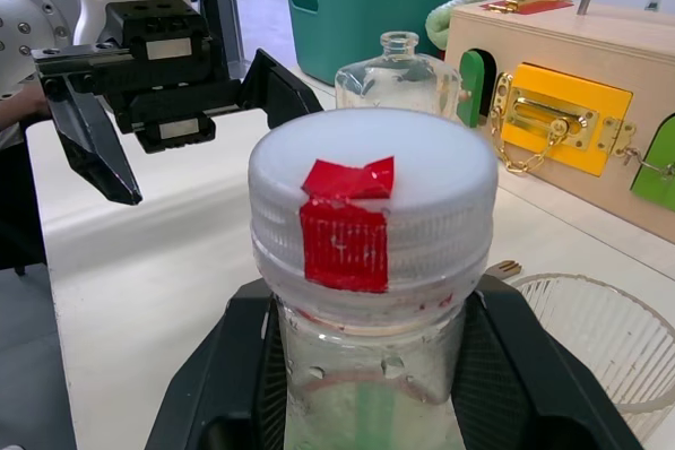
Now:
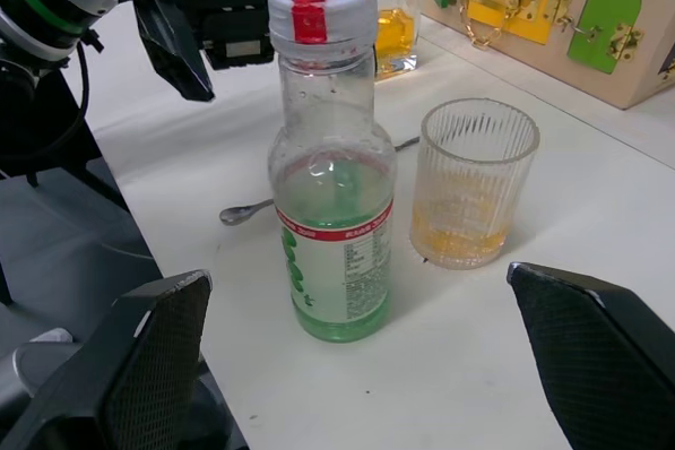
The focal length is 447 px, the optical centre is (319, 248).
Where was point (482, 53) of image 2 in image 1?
[519, 180]
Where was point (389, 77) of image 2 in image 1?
hidden
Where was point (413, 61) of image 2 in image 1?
hidden
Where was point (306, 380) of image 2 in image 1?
out of view
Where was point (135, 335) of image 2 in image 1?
on the gripper
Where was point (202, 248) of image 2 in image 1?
out of view
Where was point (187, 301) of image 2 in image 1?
on the gripper
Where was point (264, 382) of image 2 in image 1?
out of view
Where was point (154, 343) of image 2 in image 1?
on the gripper
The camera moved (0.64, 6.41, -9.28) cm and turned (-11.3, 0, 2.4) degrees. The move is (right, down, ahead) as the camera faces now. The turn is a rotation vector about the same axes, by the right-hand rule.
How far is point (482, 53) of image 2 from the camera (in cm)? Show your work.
Match in image 1: (519, 180)
Lens distortion: small
With the camera's turn undone = (519, 180) rotated by (11.3, 0, -2.4) degrees = (525, 77)
Shift in x = 525 - 482 = 43 px
Pixels from centre = 525 - 319 = 206 px
Depth = (focal length * move right - pixels from centre * move ahead) / shift = (447 * 0.64 - 206 * (-9.28)) / 43 = (286.08 - (-1911.68)) / 43 = 2197.76 / 43 = 51.1 cm
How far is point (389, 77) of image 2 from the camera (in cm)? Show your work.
Match in image 1: hidden, so can't triangulate
Depth ~ 48.6 cm
